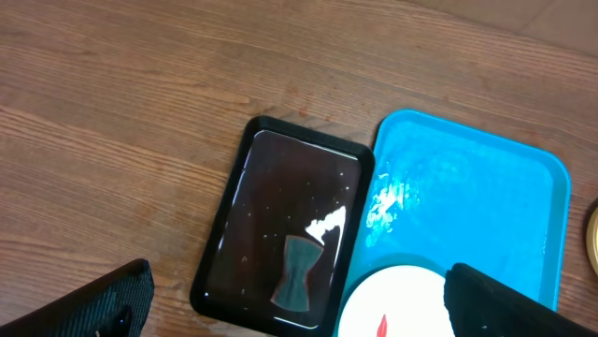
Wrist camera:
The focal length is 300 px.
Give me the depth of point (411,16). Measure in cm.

Depth: 51.4 cm.

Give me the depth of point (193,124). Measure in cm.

I'd say 45.4 cm.

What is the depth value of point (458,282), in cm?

About 8.9 cm.

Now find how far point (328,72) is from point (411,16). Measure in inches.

That's roughly 7.2 in.

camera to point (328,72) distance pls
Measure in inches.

Close to 19.1 in.

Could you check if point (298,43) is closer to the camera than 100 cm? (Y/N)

Y

